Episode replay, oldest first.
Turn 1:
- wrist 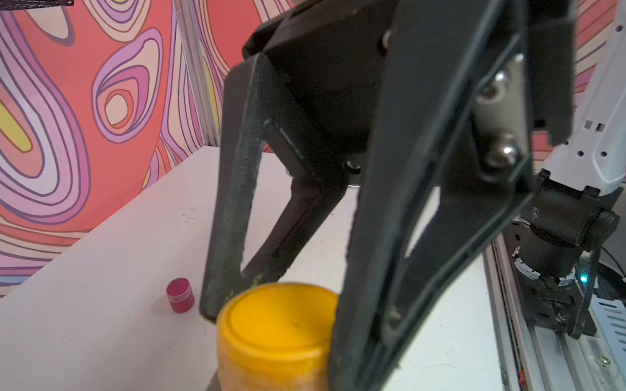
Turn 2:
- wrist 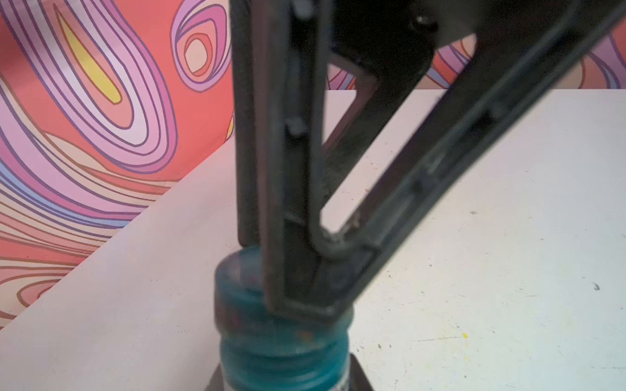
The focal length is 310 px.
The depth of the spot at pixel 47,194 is 17 in.
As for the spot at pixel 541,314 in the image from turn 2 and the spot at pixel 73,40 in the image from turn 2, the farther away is the spot at pixel 73,40 in the image from turn 2.
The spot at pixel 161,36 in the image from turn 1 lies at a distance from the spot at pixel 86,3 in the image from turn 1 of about 7 in.
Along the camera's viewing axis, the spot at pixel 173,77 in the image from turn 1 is 30 in out.
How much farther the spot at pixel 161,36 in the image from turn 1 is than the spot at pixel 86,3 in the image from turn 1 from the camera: 7 in.
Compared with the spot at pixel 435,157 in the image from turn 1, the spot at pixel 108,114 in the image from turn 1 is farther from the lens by 21 in.
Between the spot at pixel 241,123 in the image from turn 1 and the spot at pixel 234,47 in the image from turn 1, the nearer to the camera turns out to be the spot at pixel 241,123 in the image from turn 1.
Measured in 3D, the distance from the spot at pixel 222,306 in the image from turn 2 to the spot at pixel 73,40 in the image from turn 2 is 23 in.
